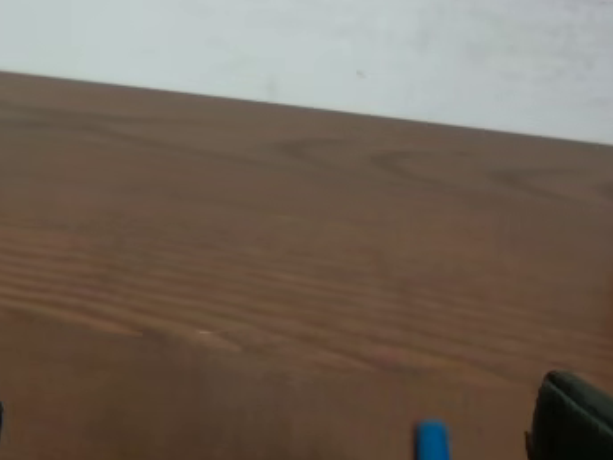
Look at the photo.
<question>Please compare the surface at [120, 16] and the surface at [216, 238] and say which is nearer to the camera.</question>
<answer>The nearer one is the surface at [216, 238].</answer>
<question>From where this photo was taken, how far away is the surface at [273, 36], in centimeters?</question>
<answer>Around 58.1 cm.</answer>
<question>How far apart, point to point, are the surface at [120, 16] and the surface at [549, 434], in centimeters?</question>
<answer>That's roughly 59.3 cm.</answer>
<question>Does the camera see the surface at [539, 61] at a greater distance than the surface at [512, 207]?</question>
<answer>yes</answer>
<question>Distance of the surface at [549, 434] from the lens, in centimeters?</question>
<answer>Roughly 9.5 cm from the viewpoint.</answer>
<question>What's the distance to the surface at [0, 143] from the camera position, in centimeters?</question>
<answer>49.2 cm from the camera.</answer>
